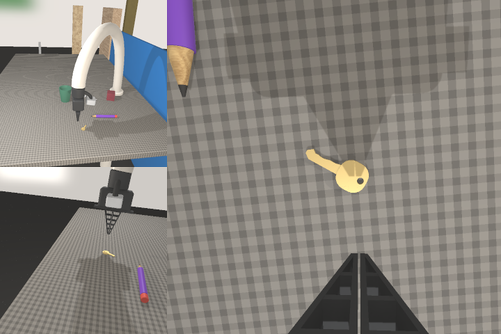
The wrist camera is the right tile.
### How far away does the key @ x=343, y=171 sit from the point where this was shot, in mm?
~138 millimeters

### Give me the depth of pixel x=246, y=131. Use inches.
~5.6 inches

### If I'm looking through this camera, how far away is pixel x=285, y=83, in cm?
~13.8 centimeters

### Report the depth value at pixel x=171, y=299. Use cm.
~16.0 centimeters

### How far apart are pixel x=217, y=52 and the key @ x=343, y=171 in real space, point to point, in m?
~0.098 meters

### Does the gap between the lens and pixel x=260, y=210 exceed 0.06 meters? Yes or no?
yes

